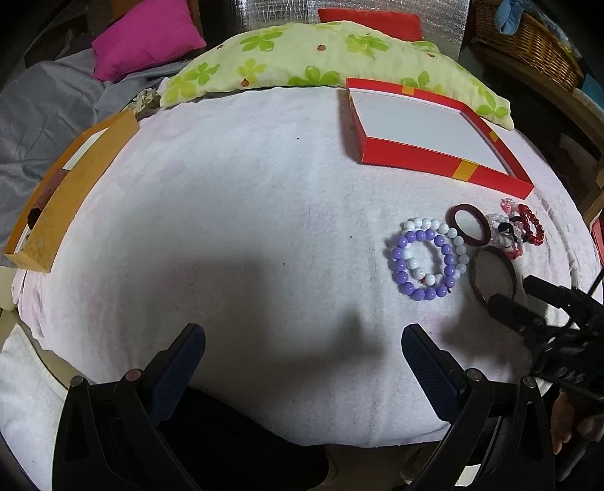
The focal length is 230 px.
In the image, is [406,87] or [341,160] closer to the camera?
[341,160]

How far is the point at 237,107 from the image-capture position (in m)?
0.328

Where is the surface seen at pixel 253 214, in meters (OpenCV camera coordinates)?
(-0.042, -0.039, 0.196)

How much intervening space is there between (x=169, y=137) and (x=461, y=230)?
41.3 cm

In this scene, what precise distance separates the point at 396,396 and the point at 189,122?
1.498 ft

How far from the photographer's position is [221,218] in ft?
0.638

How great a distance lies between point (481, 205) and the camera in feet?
0.649

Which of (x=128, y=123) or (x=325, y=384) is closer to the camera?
(x=325, y=384)

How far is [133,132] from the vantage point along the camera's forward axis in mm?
335

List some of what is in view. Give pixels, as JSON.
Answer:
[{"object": "pink cushion", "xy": [147, 38]}, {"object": "purple bracelet", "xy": [396, 264]}, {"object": "orange box", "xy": [87, 189]}, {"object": "wicker basket", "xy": [529, 42]}, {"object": "green flowered pillow", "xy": [302, 57]}]

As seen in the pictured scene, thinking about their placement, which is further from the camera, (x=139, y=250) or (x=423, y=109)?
(x=423, y=109)

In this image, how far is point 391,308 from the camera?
0.505 ft

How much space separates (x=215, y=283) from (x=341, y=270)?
3.72 inches

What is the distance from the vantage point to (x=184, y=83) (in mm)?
354

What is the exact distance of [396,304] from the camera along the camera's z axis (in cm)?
15.5

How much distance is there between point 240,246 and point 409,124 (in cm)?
29.7

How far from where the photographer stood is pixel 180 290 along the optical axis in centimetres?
16.3

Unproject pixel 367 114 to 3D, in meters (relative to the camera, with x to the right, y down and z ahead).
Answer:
(0.098, -0.216, 0.288)
